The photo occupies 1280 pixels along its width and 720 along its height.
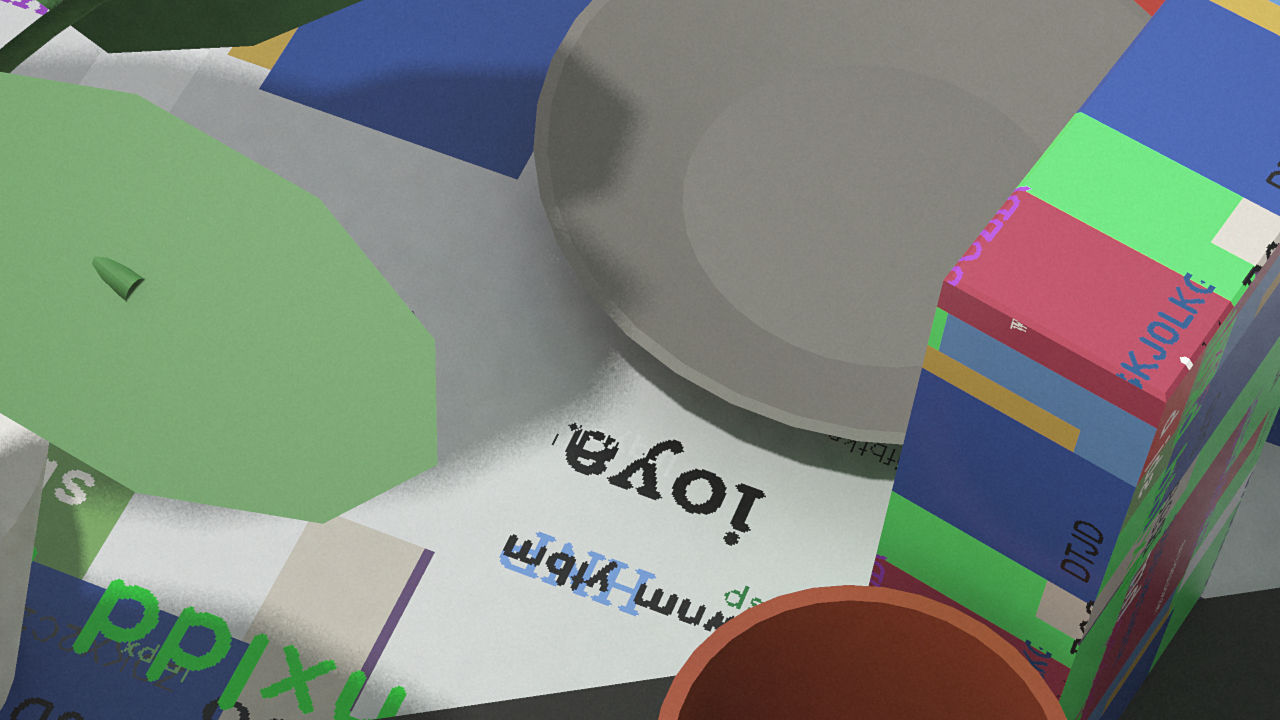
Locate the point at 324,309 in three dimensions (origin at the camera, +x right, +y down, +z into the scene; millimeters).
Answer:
(-43, -7, 414)

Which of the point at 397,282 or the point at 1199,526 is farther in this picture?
the point at 397,282

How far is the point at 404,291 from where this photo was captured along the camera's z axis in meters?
0.670

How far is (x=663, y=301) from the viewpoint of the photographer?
65.6 centimetres

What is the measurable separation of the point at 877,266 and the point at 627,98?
0.225ft

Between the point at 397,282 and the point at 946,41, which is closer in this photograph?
the point at 397,282

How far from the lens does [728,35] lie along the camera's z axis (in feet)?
2.324

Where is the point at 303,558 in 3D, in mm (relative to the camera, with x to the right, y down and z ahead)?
(-69, 41, 627)

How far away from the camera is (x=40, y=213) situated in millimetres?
416

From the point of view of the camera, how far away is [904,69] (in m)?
0.715

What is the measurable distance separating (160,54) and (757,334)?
0.157 metres

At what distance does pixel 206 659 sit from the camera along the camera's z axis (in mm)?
611

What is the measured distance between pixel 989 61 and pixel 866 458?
11.4cm

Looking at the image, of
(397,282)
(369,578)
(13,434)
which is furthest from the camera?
(397,282)

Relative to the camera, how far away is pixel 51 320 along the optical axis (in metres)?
0.413

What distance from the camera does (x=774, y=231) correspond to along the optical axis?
683 mm

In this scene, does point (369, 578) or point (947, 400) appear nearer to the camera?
point (947, 400)

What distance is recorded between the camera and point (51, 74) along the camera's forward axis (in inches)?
27.57

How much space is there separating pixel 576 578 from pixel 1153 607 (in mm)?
124

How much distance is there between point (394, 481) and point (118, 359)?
0.041 meters

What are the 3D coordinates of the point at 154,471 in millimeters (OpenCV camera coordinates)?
(-65, 15, 409)

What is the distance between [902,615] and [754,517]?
142mm

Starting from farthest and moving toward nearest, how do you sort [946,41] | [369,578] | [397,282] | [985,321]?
[946,41]
[397,282]
[369,578]
[985,321]
